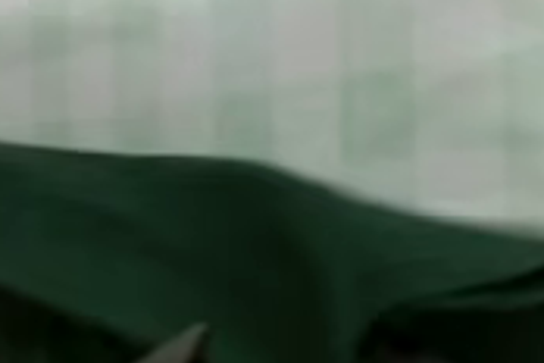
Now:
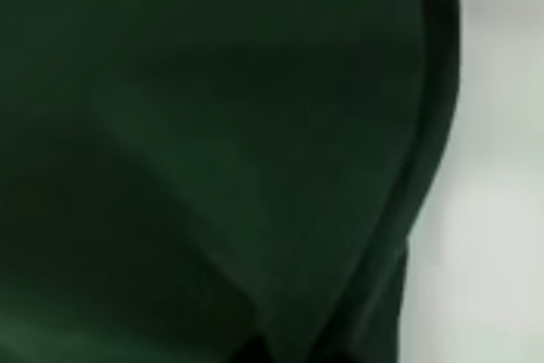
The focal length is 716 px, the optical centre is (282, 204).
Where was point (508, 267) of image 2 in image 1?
out of view
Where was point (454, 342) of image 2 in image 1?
out of view
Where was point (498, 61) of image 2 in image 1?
out of view
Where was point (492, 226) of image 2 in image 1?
out of view
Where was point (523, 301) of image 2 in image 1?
out of view
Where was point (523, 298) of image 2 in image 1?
out of view
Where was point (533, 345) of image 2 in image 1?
out of view
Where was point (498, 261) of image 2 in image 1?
out of view
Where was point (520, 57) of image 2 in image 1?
out of view
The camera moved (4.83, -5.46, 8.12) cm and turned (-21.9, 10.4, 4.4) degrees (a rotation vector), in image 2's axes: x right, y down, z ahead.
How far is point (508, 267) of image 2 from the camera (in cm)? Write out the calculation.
Same point in image 1: out of view, so can't triangulate
Depth ≈ 20.2 cm
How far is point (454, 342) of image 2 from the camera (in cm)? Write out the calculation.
Same point in image 1: out of view, so can't triangulate
Depth ≈ 21.9 cm
